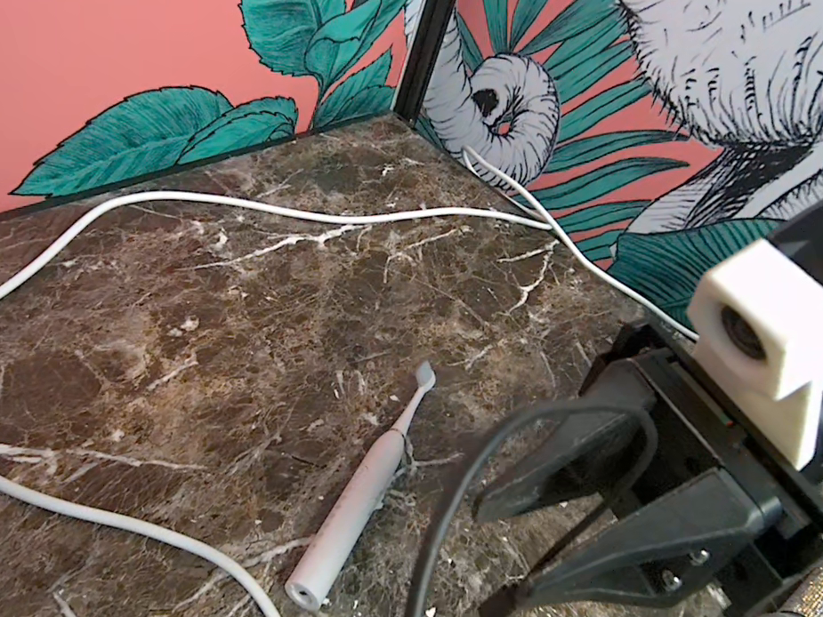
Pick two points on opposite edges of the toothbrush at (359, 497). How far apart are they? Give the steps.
True size ≈ 20.6 cm
Opposite edges: (298, 605), (433, 371)
Size in pixels = √((433 - 298)² + (605 - 371)²) = 270 px
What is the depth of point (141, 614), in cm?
33.9
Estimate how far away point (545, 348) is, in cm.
60.8
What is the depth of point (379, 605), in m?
0.383
